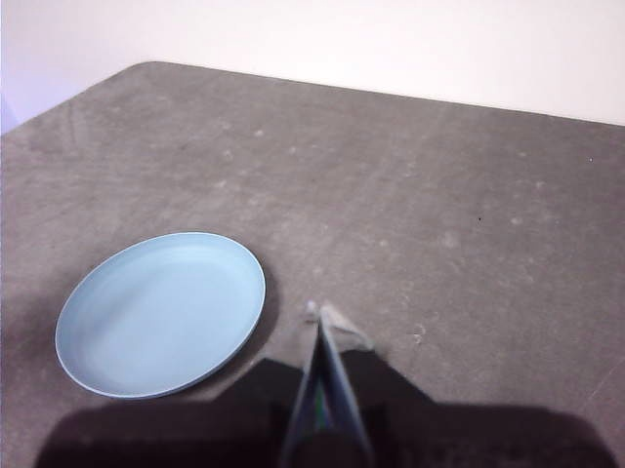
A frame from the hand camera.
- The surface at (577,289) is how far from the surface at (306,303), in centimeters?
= 27.2
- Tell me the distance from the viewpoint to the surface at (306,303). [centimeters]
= 45.4
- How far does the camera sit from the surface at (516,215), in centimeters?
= 52.9
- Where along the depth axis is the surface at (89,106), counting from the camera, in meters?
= 0.844
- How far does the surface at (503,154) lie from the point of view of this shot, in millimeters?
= 628
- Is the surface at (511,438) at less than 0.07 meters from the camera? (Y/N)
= Y
